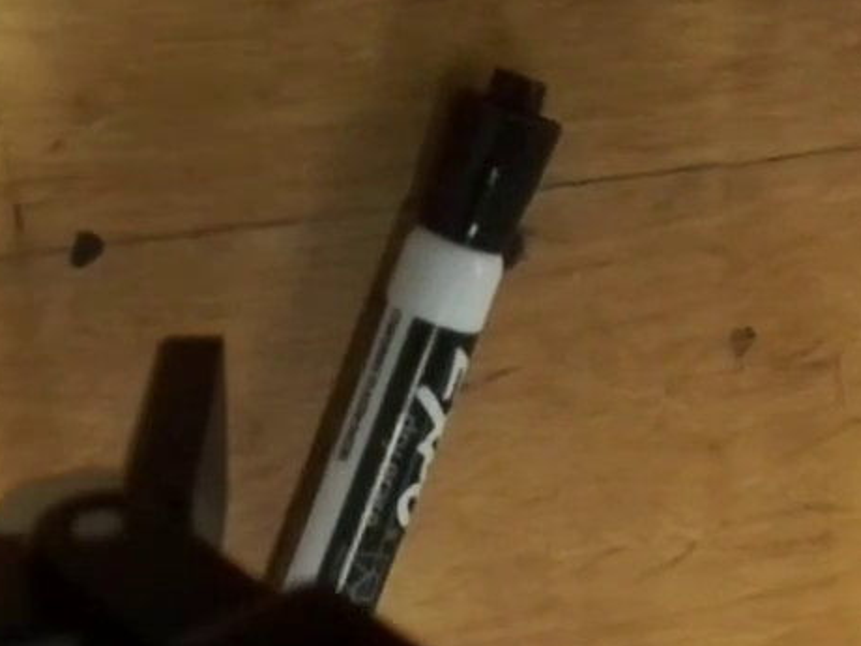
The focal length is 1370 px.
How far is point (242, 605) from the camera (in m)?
0.097
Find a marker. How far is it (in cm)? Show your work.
Position in the image: (423, 349)
Opposite edges: (362, 316), (470, 357)
Span in pixels = sqrt((470 - 362)^2 + (357 - 316)^2) = 116 px
Actual span ≈ 1.9 cm
Depth = focal length * actual span / span in pixels = 1370 * 1.9 / 116 = 22.4 cm
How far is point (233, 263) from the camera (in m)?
0.233
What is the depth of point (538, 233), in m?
0.238
